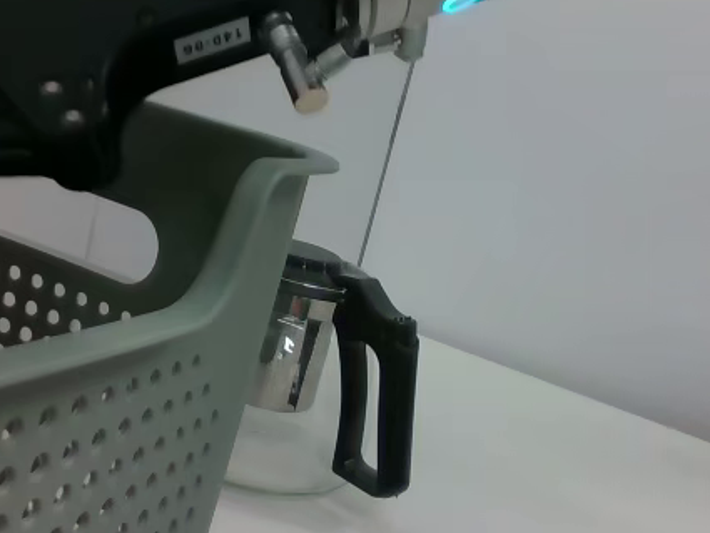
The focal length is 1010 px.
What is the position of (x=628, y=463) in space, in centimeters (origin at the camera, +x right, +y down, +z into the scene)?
(19.2, 13.8, 71.5)

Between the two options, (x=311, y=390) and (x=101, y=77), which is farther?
(x=311, y=390)

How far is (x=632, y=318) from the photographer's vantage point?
0.85 meters

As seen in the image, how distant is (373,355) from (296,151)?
0.741 feet

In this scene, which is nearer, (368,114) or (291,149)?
(291,149)

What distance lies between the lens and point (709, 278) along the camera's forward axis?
830 mm

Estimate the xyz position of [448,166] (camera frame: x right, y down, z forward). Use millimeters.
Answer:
(82, -88, 893)

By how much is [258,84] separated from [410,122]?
152mm

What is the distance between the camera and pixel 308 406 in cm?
53.1

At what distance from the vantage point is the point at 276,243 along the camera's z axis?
277 millimetres

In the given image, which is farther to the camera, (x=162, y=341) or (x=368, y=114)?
(x=368, y=114)

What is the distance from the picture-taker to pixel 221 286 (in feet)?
0.79

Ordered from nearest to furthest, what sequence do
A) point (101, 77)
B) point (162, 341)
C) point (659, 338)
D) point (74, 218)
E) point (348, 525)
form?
point (162, 341) → point (101, 77) → point (348, 525) → point (74, 218) → point (659, 338)

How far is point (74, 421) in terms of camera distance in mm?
208

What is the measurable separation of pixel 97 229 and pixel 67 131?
33.3cm

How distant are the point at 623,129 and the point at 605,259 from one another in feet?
0.35

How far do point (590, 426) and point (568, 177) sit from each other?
0.21 metres

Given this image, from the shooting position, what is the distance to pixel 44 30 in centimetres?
27.1

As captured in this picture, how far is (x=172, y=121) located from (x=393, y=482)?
0.775 ft

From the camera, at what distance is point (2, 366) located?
0.18m

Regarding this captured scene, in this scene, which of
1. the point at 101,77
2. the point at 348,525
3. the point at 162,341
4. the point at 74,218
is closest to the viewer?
the point at 162,341

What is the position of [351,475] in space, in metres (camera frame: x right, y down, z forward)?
(-0.002, 0.105, 0.505)

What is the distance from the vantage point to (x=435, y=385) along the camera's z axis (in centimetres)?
78.1
